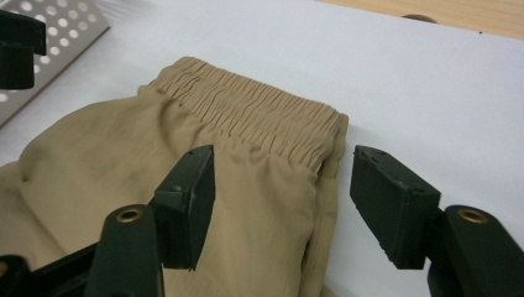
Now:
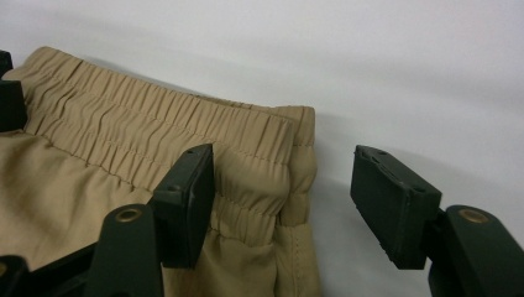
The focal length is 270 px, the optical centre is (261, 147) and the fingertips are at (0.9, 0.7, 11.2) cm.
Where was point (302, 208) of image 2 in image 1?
[334, 169]
